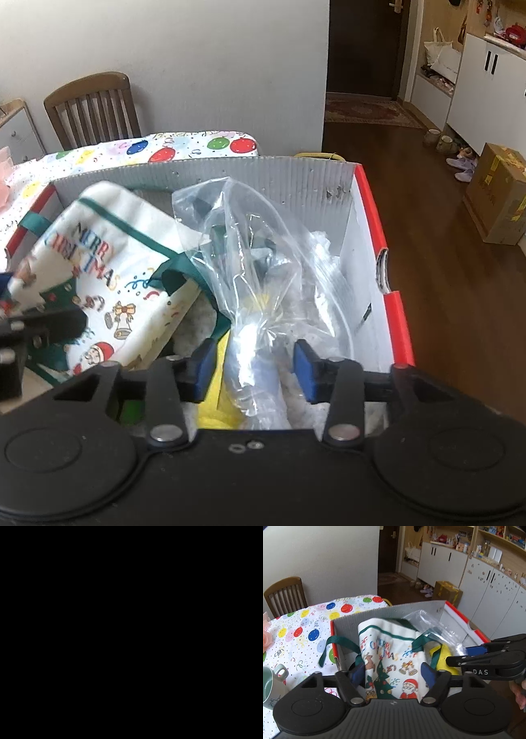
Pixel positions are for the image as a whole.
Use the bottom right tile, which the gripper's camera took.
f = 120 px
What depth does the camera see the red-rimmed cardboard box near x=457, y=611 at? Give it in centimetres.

~26.2 centimetres

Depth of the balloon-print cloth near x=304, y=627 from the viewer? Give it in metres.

~0.325 metres

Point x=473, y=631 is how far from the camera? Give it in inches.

~9.0 inches

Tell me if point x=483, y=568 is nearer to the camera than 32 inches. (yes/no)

No

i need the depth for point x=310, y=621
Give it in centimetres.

~34.6 centimetres

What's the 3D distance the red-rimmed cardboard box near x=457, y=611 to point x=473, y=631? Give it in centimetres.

~6.4 centimetres

